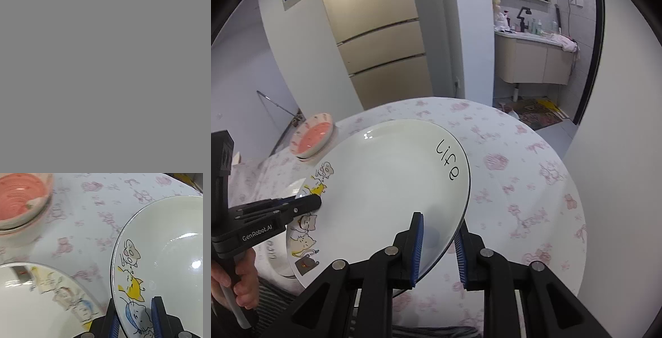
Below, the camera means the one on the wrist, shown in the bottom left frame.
<question>camera to the table at 84,212 distance pls
(Unit: inches) Just the number.</question>
<answer>12.6</answer>
<question>Which object has the greater depth, the spot at pixel 145,268 or the spot at pixel 100,285?</question>
<answer>spot at pixel 100,285</answer>
<question>If I drew a straight line from the table at 84,212 to the spot at pixel 166,326, how long would it be? (Unit: inches) Just the number.</question>
<answer>10.8</answer>
